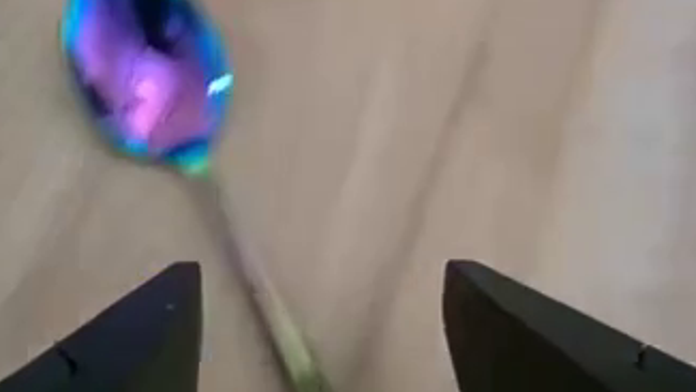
### Tell me the depth offset from point (x=157, y=22) to point (x=538, y=176). Roughly is fine.
Approx. 2 centimeters

### Determine the distance from the iridescent spoon located at (x=148, y=80) to point (x=78, y=108). Roughly is fine.
Approx. 2 centimeters

### I'm checking: point (x=78, y=108) further than 21 centimeters from the camera? Reply YES or NO.
NO

### Find the distance between the iridescent spoon located at (x=148, y=80) and the camera. Roughly is fine.
Approx. 14 centimeters

### Which lies at a shorter distance from the camera: point (x=303, y=386) or point (x=523, y=196)?
Point (x=303, y=386)

### Give the 3D distance separating point (x=538, y=176) and point (x=157, y=22). Roughly is fine.
Approx. 9 centimeters

### Would you say point (x=123, y=31) sits under 20 centimeters away from the camera? Reply YES or NO.
YES

